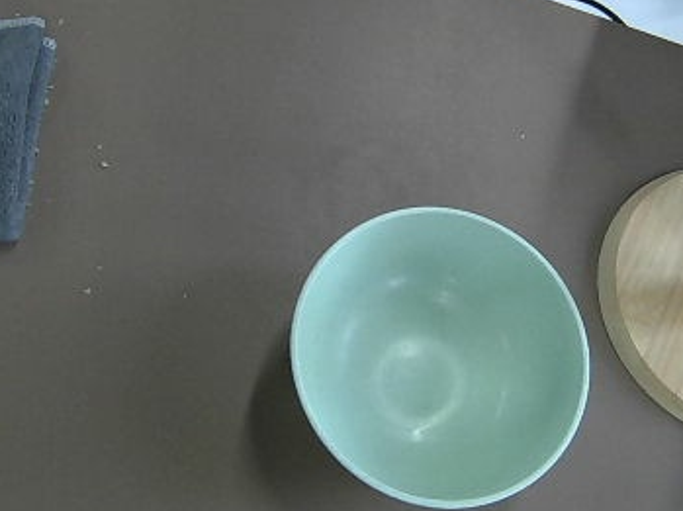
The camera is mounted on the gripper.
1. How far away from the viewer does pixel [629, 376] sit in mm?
approx. 469 mm
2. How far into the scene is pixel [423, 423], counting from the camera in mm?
approx. 434 mm
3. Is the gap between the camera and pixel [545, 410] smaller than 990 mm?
yes
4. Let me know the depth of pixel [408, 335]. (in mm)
approx. 445 mm
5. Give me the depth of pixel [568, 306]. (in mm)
approx. 414 mm
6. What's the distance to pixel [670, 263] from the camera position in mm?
approx. 480 mm
